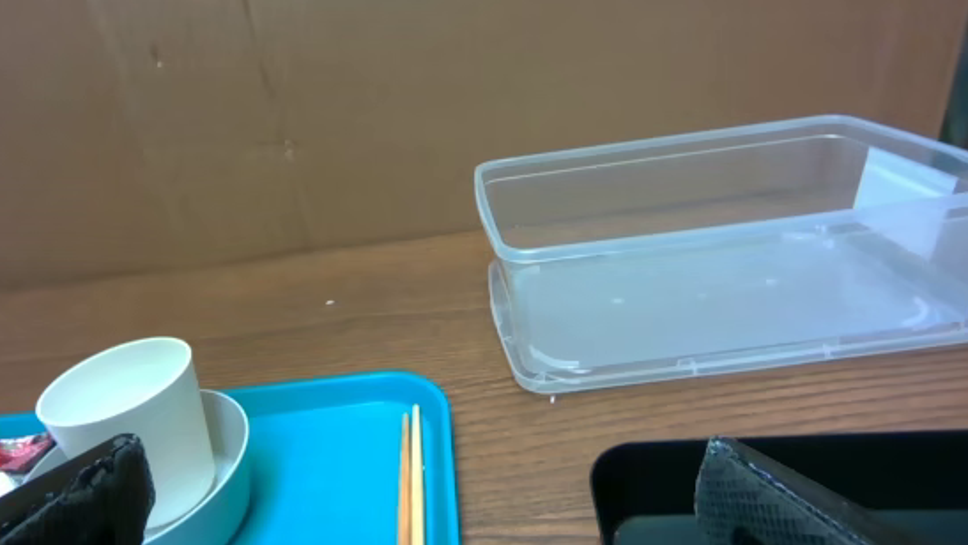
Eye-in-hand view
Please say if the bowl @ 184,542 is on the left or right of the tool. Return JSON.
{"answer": "left"}
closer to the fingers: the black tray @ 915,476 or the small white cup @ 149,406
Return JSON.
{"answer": "small white cup"}
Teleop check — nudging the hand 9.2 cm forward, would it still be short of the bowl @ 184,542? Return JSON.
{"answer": true}
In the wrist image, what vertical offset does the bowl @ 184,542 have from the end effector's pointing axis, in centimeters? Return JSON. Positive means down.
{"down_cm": 16.4}
